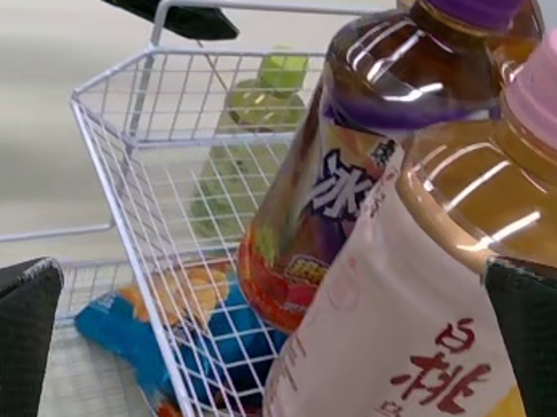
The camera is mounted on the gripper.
Looking at point column 527, row 305 and point column 268, row 275, what sits nearer the lens is point column 527, row 305.
The camera's distance to point column 366, row 100 comes out to 19 cm.
A string stretched from point column 527, row 305 to point column 265, row 97 would measure 36 cm.
In this photo, of point column 389, row 398 and point column 265, row 97, the one closer to the camera is point column 389, row 398.
Point column 546, row 100 lies at roughly 14 cm from the camera.
Looking through the camera, point column 408, row 93 is about 19 cm away.
